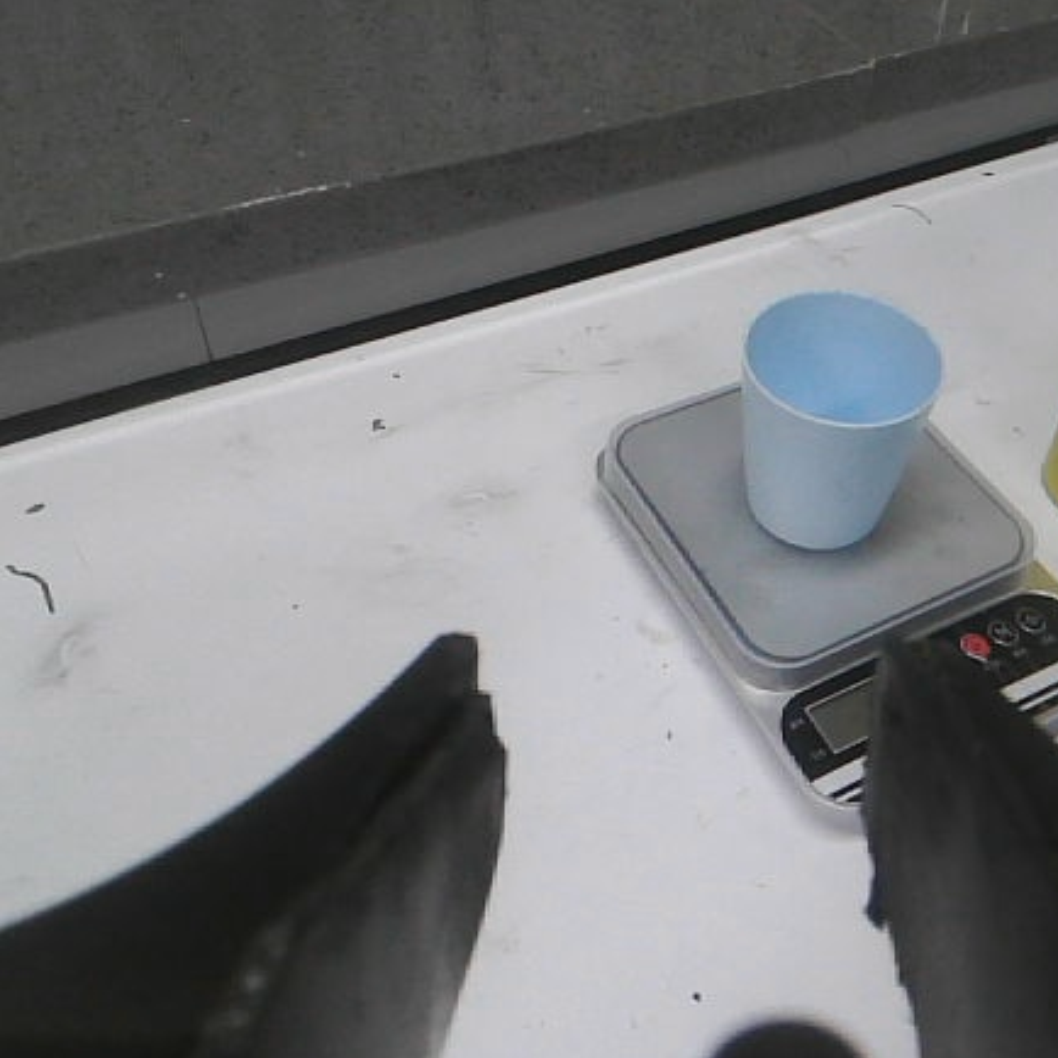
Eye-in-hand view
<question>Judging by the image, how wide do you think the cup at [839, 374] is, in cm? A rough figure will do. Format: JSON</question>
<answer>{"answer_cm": 6}</answer>
